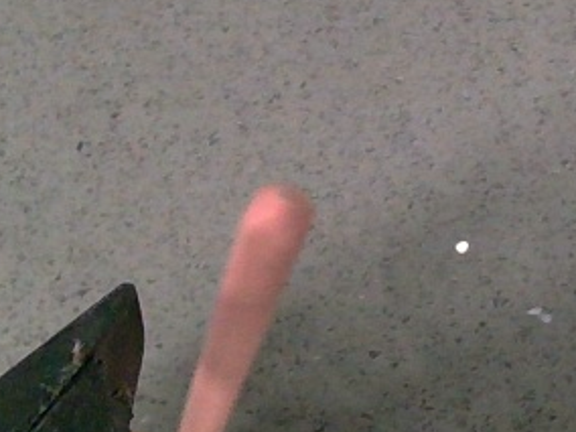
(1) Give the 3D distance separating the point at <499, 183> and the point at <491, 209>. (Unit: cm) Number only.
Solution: 1.1
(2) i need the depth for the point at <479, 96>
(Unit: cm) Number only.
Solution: 32.4
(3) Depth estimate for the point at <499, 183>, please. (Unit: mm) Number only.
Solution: 308
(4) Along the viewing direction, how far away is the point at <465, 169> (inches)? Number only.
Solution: 12.4
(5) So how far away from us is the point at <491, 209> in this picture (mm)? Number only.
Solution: 306
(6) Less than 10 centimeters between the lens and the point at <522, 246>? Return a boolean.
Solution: false
